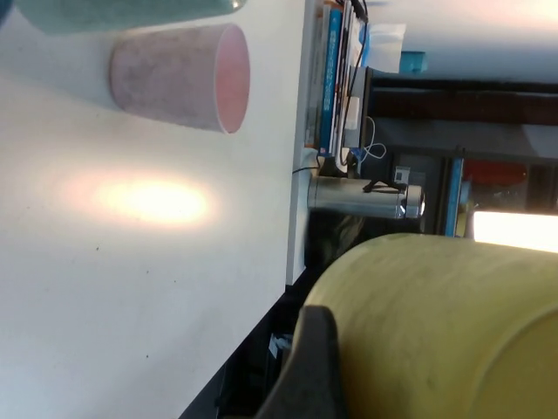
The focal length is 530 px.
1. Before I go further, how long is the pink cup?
0.087 m
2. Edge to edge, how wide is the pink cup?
0.054 m
